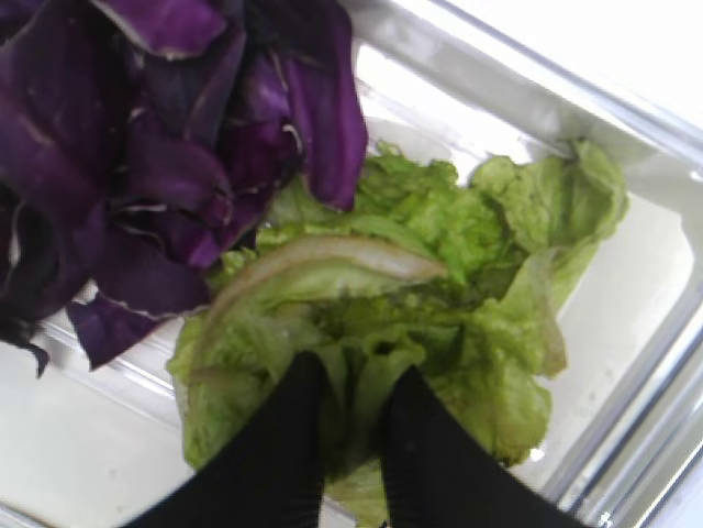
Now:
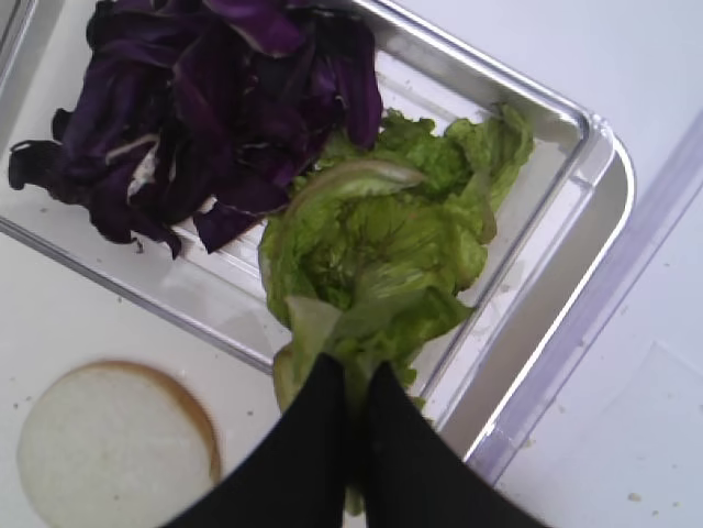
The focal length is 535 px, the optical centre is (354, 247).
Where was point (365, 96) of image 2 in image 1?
[338, 120]
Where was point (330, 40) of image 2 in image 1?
[274, 26]
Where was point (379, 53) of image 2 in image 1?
[361, 48]
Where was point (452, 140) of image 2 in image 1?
[483, 193]
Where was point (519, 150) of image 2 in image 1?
[606, 219]
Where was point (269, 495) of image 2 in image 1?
on the gripper
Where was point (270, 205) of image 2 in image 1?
[182, 303]
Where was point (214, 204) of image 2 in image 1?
[96, 293]
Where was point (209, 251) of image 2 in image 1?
[94, 365]
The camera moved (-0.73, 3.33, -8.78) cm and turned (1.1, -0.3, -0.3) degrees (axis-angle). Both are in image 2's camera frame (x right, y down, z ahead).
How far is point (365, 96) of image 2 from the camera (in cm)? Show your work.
Same point in image 1: (338, 120)
Lens distortion: small
Corrected for the turn = (338, 120) rotated by (-1.1, 0.3, 0.3) degrees = (342, 131)
Shift in y = 131 - 96 = 35 px
Pixels from centre = 131 - 247 = -116 px
Depth = (focal length · move down - pixels from centre · move ahead) / shift = (535 · 3.33 - (-116) · (-8.78)) / 35 = (1781.55 - 1018.48) / 35 = 763.07 / 35 = 21.8 cm
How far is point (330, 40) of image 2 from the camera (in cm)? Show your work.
Same point in image 1: (274, 26)
Lens distortion: small
Corrected for the turn = (274, 26) rotated by (-1.1, 0.3, 0.3) degrees = (279, 38)
Shift in x = 279 - 330 = -51 px
Pixels from centre = 279 - 354 = -75 px
Depth = (focal length · move right - pixels from centre · move ahead) / shift = (535 · (-0.73) - (-75) · (-8.78)) / (-51) = (-390.55 - 658.5) / (-51) = -1049.05 / (-51) = 20.6 cm
